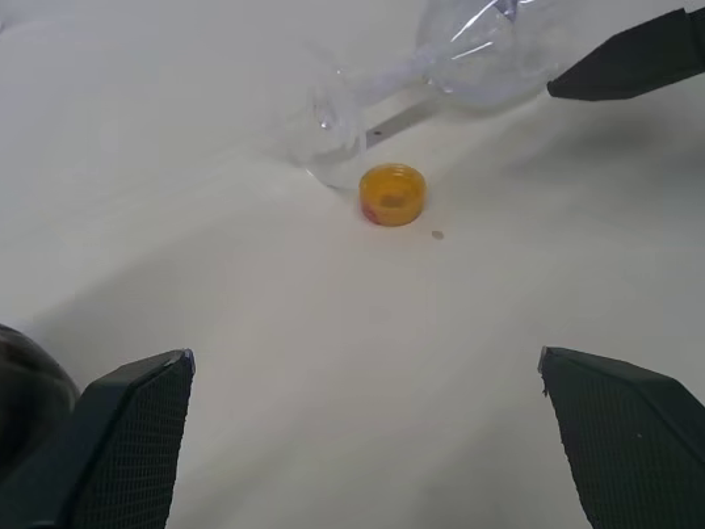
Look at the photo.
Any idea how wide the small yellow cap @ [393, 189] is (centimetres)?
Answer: About 2.8cm.
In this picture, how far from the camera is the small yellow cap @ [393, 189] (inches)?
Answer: About 9.1in.
